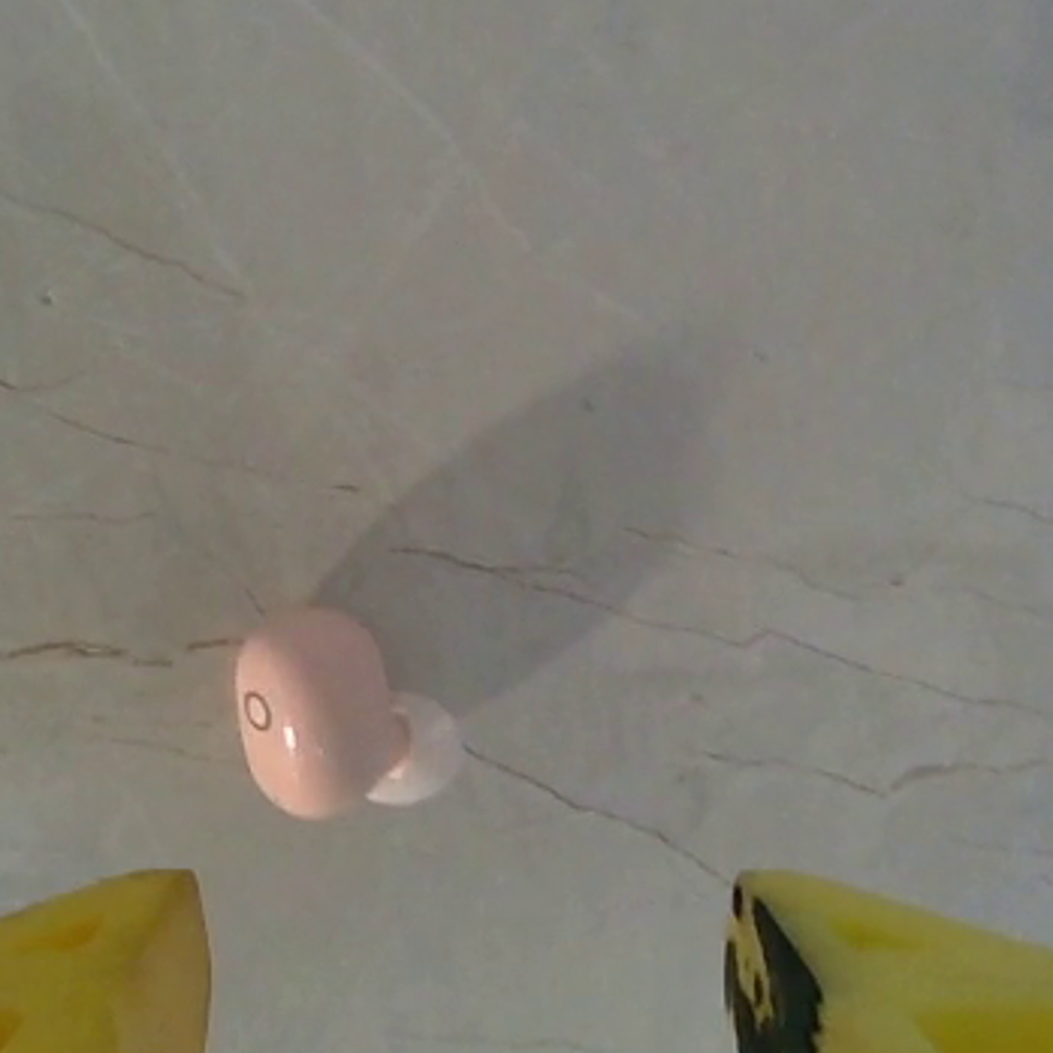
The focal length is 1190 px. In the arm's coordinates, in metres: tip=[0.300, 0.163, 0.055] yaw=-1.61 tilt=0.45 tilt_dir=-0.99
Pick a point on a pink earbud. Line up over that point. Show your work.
Pink earbud: pixel (330, 737)
Going straight down, the gripper lands at: (359, 781)
Error right in the picture ≈ -0.002 m
Error up in the picture ≈ 0.006 m
Picture right, in the arm's axes = (cos(yaw), sin(yaw)) = (cos(-1.61), sin(-1.61)) = (-0.039, -0.999)
Picture up, in the arm's axes = (-sin(yaw), cos(yaw)) = (0.999, -0.039)
Move = error right * picture right + error up * picture up = -0.002 * (-0.039, -0.999) + 0.006 * (0.999, -0.039) = (0.006, 0.002) m
New position = tip + move = (0.300, 0.163) + (0.006, 0.002) = (0.306, 0.165) m
Distance to move = sqrt(0.006^2 + 0.002^2) = 0.006 m
Lined up to begin with (within 0.02 m)? 0.006 < 0.02, so yes
